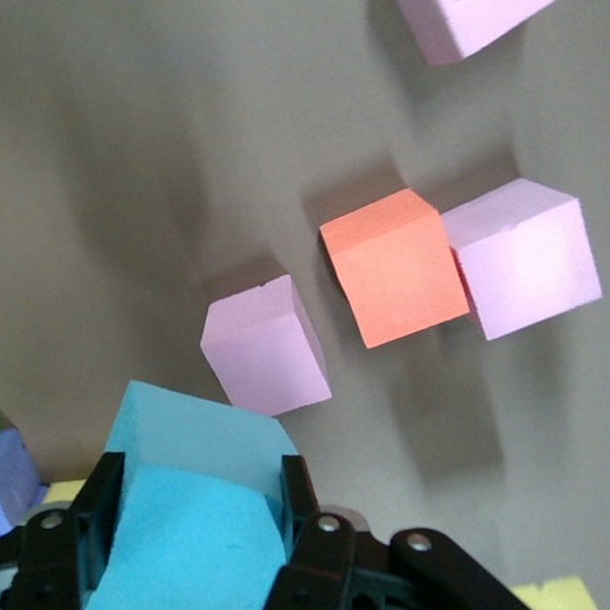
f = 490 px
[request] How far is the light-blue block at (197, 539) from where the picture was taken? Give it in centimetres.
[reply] 13.4 cm
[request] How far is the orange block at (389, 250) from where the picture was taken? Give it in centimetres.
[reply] 26.0 cm
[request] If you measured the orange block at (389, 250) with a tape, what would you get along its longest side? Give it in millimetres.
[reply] 82 mm
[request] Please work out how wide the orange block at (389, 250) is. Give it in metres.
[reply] 0.057 m
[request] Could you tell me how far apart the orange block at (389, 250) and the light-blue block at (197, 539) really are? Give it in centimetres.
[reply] 18.2 cm
